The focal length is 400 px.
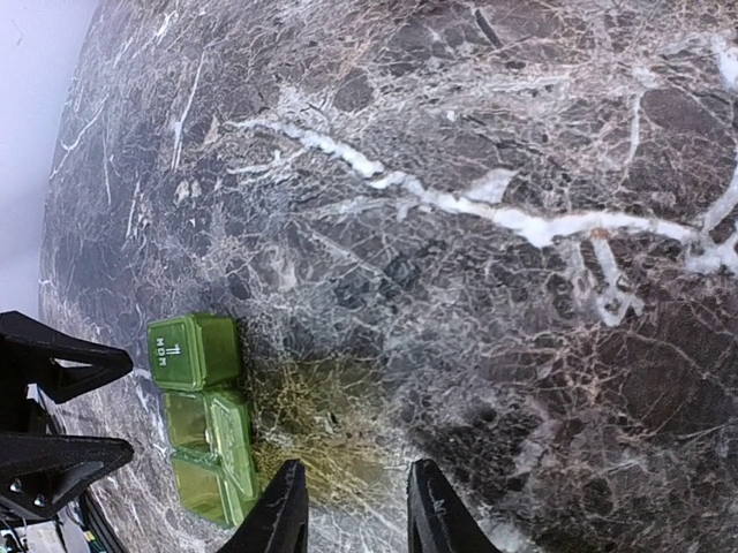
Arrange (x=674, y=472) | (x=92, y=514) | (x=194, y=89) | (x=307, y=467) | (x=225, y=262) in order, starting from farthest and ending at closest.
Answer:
1. (x=92, y=514)
2. (x=194, y=89)
3. (x=225, y=262)
4. (x=307, y=467)
5. (x=674, y=472)

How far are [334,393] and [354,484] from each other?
3.2 cm

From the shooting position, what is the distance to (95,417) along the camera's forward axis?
0.939ft

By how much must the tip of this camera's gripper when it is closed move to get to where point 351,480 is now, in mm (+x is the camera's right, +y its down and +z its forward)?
(-3, 15, 25)

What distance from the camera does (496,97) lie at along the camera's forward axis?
0.310ft

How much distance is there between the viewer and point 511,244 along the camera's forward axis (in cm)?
9.2

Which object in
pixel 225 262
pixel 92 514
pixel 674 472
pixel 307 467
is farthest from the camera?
pixel 92 514

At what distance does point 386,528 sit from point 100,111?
407 millimetres

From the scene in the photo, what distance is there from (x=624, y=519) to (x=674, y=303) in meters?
0.05

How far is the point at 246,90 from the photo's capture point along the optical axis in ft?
0.52

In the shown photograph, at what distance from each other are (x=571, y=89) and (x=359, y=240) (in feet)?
0.25

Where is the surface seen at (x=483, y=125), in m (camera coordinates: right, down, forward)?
(0.034, -0.041, 0.097)

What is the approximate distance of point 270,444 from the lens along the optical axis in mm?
142

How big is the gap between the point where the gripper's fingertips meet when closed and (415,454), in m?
0.02

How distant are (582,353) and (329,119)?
0.351 feet

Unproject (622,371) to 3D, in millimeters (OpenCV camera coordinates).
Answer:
(60, 22, 75)

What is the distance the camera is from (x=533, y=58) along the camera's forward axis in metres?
0.09

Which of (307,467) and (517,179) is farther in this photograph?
(307,467)

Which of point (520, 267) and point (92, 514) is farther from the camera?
point (92, 514)

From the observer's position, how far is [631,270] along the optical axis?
0.246ft

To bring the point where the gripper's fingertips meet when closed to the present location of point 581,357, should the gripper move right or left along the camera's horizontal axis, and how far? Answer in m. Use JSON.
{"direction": "right", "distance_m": 0.052}

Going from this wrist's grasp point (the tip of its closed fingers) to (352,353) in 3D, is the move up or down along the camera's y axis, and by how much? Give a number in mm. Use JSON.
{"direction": "up", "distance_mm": 29}

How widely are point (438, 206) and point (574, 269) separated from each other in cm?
4.0

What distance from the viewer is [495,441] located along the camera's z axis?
0.303ft

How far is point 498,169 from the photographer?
3.72 inches

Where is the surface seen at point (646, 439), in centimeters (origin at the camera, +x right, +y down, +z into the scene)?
(6.7, 3.8, 7.0)

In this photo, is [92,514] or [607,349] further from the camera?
[92,514]
